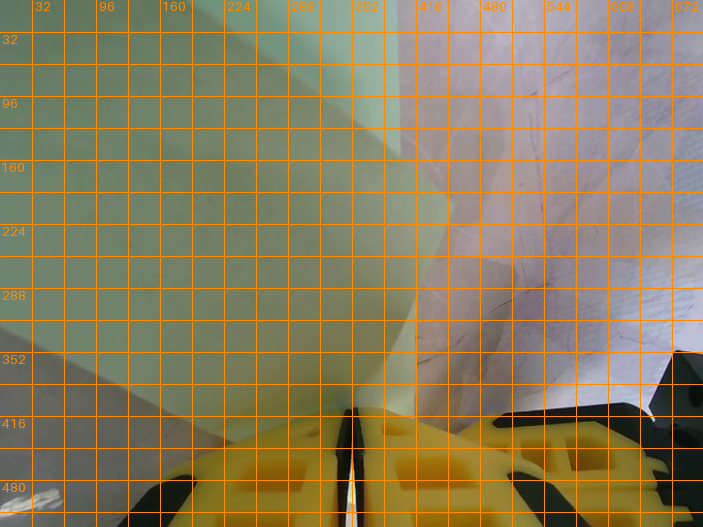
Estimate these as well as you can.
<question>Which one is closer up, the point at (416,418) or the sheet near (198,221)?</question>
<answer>The sheet near (198,221)</answer>
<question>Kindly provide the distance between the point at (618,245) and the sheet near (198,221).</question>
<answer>Approximately 14.0 cm</answer>
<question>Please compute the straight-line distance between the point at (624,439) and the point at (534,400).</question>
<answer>Approximately 5.1 cm</answer>
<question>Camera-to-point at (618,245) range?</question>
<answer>Approximately 14.3 cm</answer>
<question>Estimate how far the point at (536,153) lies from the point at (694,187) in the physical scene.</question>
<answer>Approximately 11.2 cm</answer>
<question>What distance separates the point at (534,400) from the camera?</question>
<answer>Approximately 15.5 cm</answer>
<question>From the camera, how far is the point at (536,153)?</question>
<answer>Approximately 9.5 cm</answer>
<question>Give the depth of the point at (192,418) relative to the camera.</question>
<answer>Approximately 6.9 cm</answer>
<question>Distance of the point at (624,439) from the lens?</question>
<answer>Approximately 10.4 cm</answer>
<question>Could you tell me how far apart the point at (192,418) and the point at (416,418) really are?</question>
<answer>Approximately 6.2 cm</answer>
